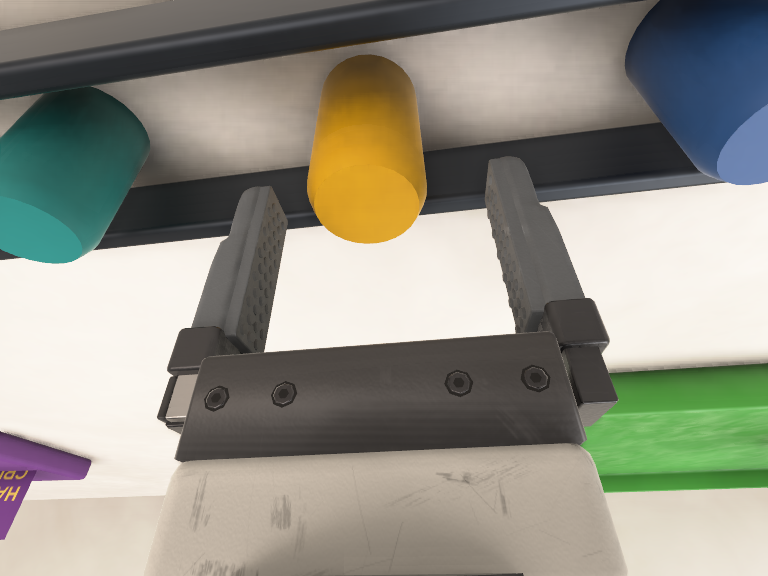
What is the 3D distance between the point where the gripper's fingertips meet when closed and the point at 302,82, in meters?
0.064

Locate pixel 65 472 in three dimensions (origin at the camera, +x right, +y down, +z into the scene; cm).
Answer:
(-53.3, 30.9, 63.7)

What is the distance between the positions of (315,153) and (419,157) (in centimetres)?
3.3

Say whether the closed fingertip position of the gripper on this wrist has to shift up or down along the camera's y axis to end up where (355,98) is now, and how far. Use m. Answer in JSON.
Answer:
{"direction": "up", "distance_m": 0.031}

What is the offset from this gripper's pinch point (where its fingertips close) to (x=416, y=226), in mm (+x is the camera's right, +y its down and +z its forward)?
(20, -3, 92)

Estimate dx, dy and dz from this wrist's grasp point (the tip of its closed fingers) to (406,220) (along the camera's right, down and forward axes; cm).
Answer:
(0.9, 0.9, 0.2)

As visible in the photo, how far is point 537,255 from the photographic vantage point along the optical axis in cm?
9.2

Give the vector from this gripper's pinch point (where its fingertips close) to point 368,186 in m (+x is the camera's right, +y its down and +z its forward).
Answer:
(-0.004, 0.001, -0.010)

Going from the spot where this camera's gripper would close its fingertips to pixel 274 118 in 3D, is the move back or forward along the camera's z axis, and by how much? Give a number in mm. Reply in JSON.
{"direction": "forward", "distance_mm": 37}

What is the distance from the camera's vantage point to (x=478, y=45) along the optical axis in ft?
0.463

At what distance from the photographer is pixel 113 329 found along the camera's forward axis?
31.0 centimetres

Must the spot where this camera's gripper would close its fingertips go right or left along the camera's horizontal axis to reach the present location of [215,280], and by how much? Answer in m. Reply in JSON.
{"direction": "left", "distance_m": 0.044}

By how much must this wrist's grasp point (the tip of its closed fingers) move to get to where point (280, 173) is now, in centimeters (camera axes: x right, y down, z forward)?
(-4.8, -2.2, 5.4)

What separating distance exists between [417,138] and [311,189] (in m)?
0.040

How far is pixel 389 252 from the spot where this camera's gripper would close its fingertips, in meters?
0.110

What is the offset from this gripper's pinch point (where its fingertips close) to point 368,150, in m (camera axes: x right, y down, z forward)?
(-0.003, -0.008, -0.016)

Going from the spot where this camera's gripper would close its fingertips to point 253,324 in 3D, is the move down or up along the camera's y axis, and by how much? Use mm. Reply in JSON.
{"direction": "down", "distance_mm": 42}

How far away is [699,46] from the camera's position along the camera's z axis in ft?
0.372

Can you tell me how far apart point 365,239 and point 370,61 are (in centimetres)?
6.6

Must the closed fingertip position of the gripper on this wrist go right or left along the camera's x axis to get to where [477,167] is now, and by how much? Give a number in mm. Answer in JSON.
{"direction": "right", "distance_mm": 41}
